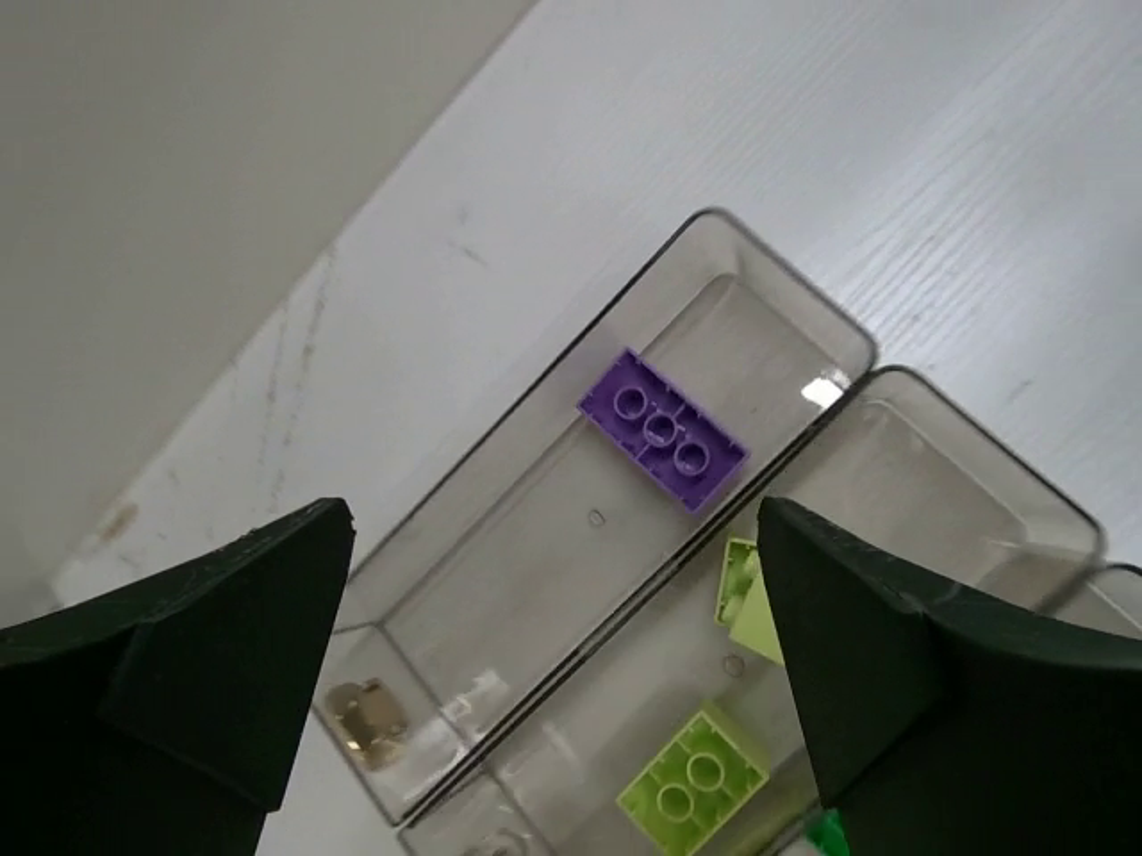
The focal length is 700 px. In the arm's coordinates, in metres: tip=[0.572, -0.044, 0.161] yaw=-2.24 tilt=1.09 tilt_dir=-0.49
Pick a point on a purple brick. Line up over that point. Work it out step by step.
Purple brick: pixel (664, 432)
Where the gripper would land: (671, 533)
Gap right in the image ≈ 0.002 m
Gap up in the image ≈ 0.037 m
Image right, in the arm's axes = (cos(yaw), sin(yaw)) = (cos(-2.24), sin(-2.24)) = (-0.620, -0.784)
Image up, in the arm's axes = (-sin(yaw), cos(yaw)) = (0.784, -0.620)
Move = gap right · image right + gap up · image up = 0.002 · (-0.620, -0.784) + 0.037 · (0.784, -0.620) = (0.028, -0.025) m
New position = tip + move = (0.572, -0.044) + (0.028, -0.025) = (0.600, -0.069) m
Distance to move = √(0.028² + (-0.025)²) = 0.038 m
Lined up already (within 0.02 m)? 0.038 ≥ 0.02, so no
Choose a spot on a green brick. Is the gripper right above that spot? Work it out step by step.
Green brick: pixel (711, 767)
Where the gripper would land: (671, 533)
Gap right in the image ≈ 0.015 m
Gap up in the image ≈ -0.082 m
Image right, in the arm's axes = (cos(yaw), sin(yaw)) = (cos(-2.24), sin(-2.24)) = (-0.620, -0.784)
Image up, in the arm's axes = (-sin(yaw), cos(yaw)) = (0.784, -0.620)
Move = gap right · image right + gap up · image up = 0.015 · (-0.620, -0.784) + (-0.082) · (0.784, -0.620) = (-0.074, 0.039) m
New position = tip + move = (0.572, -0.044) + (-0.074, 0.039) = (0.498, -0.005) m
Distance to move = √((-0.074)² + 0.039²) = 0.084 m
Lined up (within 0.02 m)? 0.084 ≥ 0.02, so no
